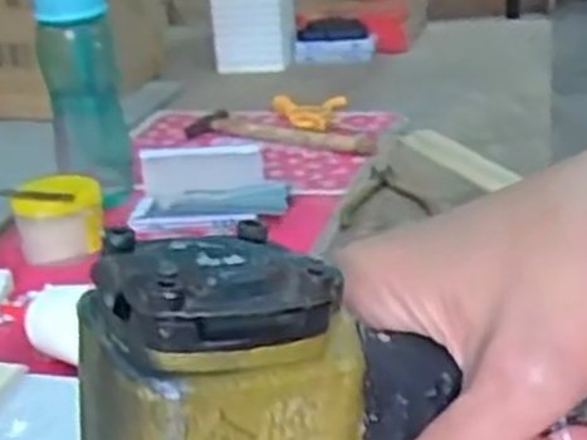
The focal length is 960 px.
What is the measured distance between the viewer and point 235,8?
1521 mm

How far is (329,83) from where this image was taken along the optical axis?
53.84 inches

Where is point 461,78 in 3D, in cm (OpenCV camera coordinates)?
(22.8, -19.1, 129.2)

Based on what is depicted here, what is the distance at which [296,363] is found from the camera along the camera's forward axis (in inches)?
8.48

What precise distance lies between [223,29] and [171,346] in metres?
1.370

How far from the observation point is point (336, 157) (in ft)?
3.528

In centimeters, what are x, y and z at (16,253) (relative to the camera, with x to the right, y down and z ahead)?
(-25.1, 3.0, 86.6)

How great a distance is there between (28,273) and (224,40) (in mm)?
770

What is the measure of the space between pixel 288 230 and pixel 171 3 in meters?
1.533

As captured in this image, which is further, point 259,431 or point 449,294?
point 449,294

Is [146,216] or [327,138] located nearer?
[146,216]

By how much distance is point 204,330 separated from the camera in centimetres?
20.6

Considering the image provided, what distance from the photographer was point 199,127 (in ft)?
3.972

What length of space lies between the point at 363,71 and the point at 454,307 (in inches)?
48.11

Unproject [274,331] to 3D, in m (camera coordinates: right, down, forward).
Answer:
(-0.004, 0.025, 0.213)

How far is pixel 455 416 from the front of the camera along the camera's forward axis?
243 millimetres

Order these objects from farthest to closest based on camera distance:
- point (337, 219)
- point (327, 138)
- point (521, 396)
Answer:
point (327, 138)
point (337, 219)
point (521, 396)

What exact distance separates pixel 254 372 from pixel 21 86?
1.122m

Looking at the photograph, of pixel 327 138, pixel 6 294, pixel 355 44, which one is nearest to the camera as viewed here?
pixel 6 294

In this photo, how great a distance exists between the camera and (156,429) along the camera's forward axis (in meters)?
0.202

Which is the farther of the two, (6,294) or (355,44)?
(355,44)

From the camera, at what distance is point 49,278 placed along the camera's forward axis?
0.865 metres

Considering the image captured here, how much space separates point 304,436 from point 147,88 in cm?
120.9
